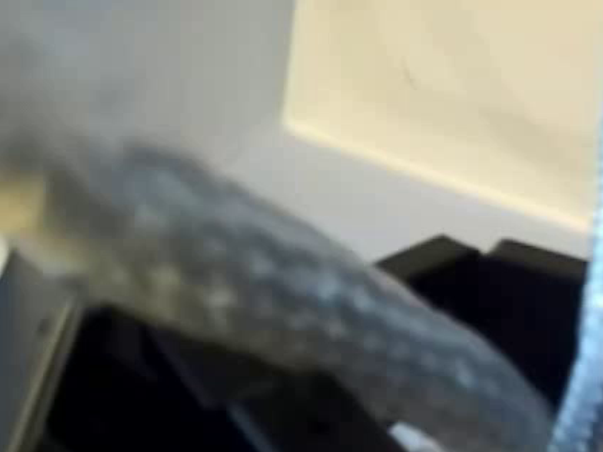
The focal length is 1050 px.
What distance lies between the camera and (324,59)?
415mm

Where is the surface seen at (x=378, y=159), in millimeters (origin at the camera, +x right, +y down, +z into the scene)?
(31, -27, 418)

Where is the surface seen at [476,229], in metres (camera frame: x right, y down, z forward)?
(0.064, 0.001, 0.391)

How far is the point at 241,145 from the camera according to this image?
1.366 feet

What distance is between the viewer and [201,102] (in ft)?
1.252

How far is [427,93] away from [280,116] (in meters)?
0.068

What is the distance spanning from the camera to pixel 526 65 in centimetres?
37.0

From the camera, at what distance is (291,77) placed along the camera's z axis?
427 millimetres

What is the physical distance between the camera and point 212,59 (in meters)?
0.379

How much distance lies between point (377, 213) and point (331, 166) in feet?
0.104

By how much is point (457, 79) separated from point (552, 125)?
39mm

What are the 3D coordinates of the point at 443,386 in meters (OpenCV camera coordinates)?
(0.018, 0.020, 0.134)

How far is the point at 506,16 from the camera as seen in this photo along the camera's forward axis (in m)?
0.368

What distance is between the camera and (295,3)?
1.356 feet

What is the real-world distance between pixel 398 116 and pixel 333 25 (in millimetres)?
44

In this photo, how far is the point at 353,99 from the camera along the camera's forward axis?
1.362ft
